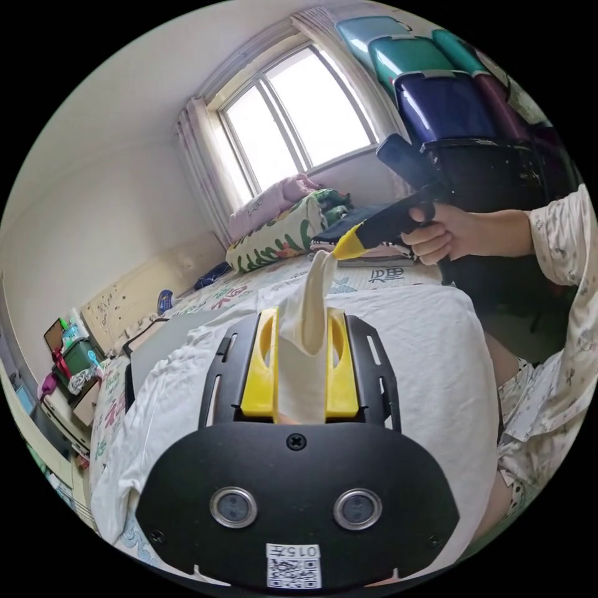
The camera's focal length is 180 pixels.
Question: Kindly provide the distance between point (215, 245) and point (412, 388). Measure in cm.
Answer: 327

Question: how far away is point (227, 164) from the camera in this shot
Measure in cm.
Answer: 186

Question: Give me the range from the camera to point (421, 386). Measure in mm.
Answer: 194

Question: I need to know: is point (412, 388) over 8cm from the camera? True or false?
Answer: True.

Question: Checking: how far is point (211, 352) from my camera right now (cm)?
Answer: 49

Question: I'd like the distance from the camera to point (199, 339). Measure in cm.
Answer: 61

